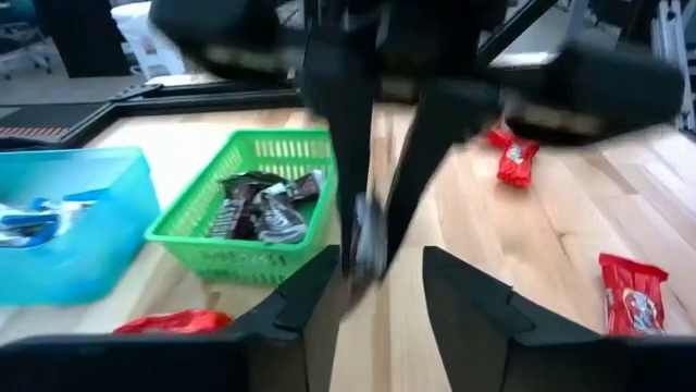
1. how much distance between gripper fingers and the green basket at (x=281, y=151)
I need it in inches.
9.9 inches.
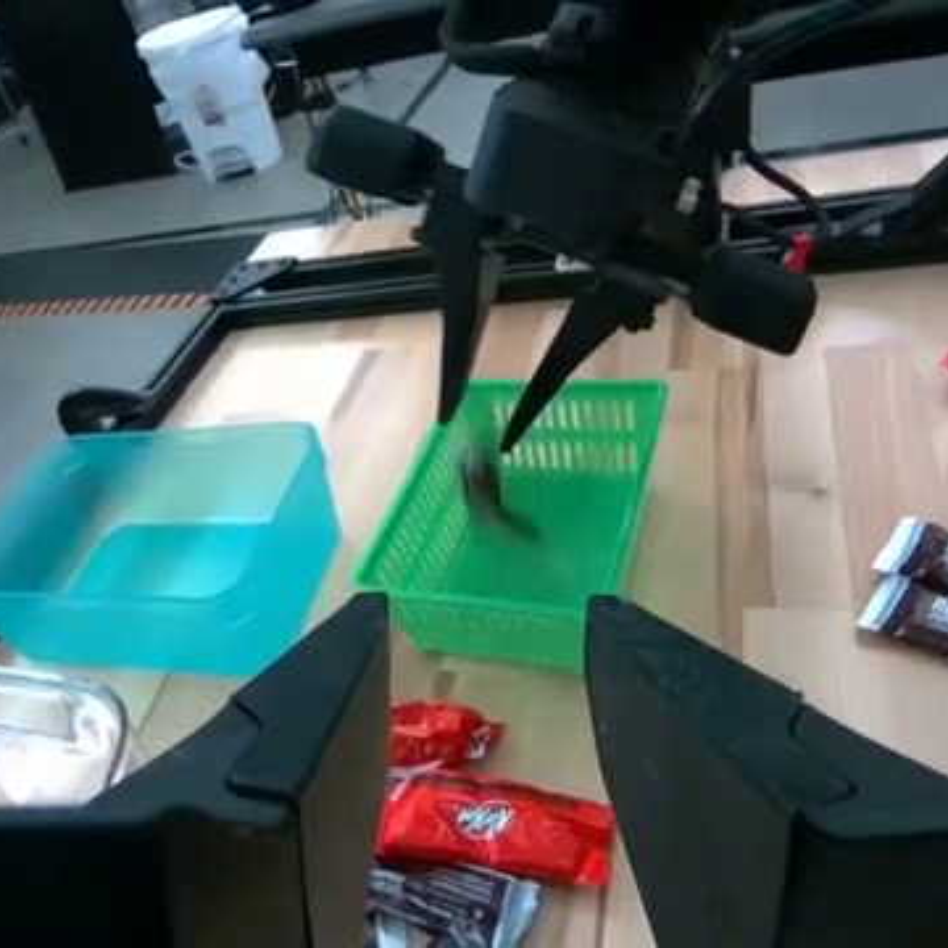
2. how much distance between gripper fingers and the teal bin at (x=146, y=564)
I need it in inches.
17.0 inches.
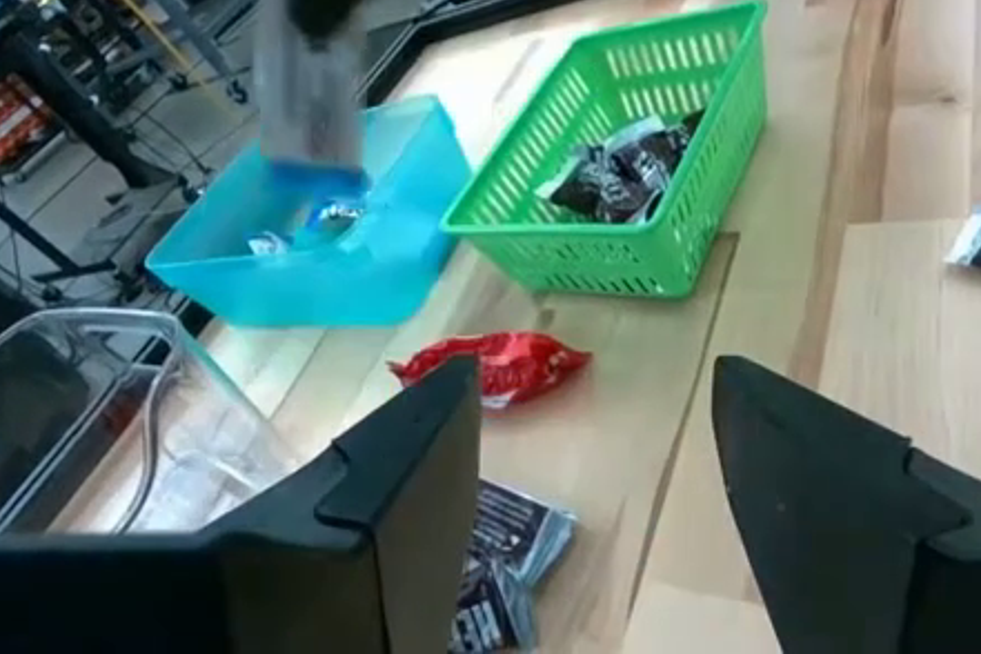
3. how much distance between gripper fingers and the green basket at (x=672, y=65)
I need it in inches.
11.8 inches.
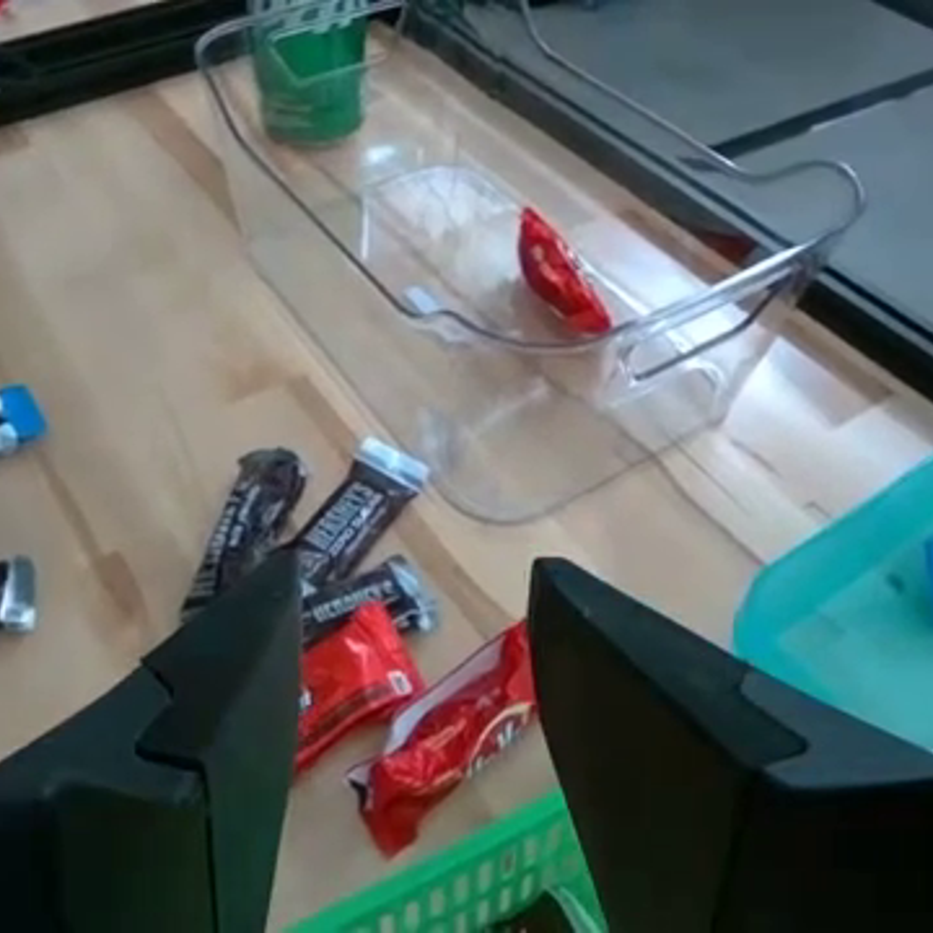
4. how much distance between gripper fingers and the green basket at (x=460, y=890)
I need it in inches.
5.4 inches.
